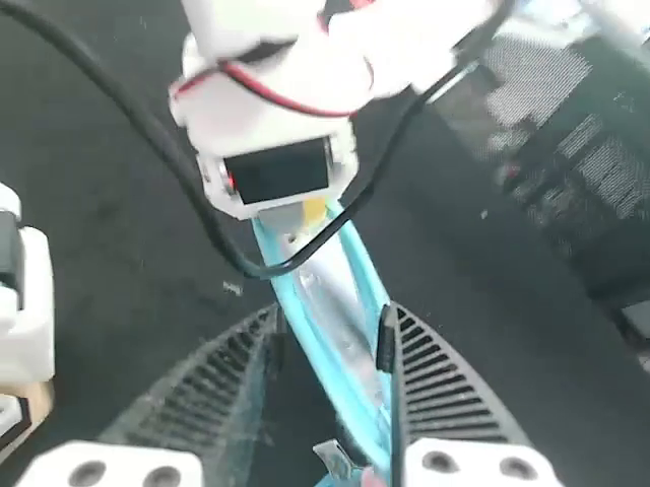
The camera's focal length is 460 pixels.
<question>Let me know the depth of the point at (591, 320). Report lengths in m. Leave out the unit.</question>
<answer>0.453</answer>
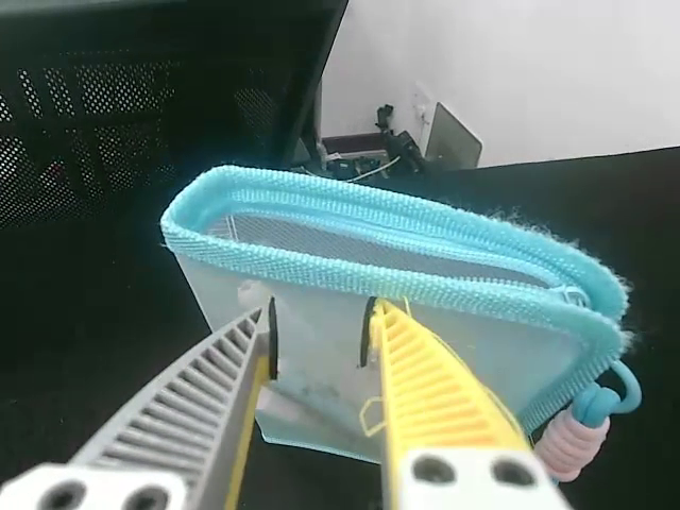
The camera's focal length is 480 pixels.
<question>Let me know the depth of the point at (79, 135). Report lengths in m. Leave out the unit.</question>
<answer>0.382</answer>
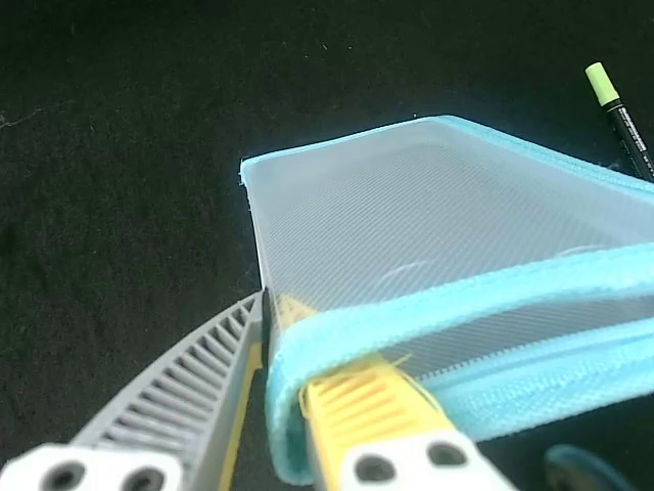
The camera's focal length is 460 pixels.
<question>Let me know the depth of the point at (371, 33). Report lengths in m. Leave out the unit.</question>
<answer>0.299</answer>
